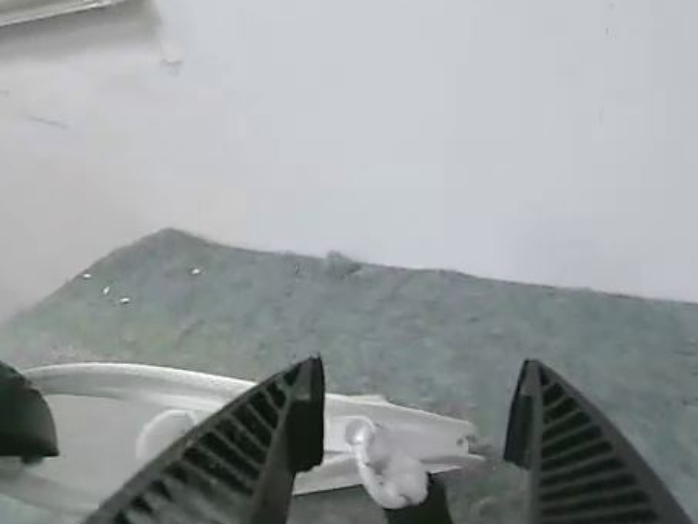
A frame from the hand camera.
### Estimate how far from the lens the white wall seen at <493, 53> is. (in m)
0.500m

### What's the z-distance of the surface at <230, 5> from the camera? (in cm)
62.3cm

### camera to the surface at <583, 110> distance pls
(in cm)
48.4cm

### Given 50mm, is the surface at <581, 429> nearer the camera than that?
nope

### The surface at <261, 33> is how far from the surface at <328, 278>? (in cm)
23.1cm

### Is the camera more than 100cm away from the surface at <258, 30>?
nope

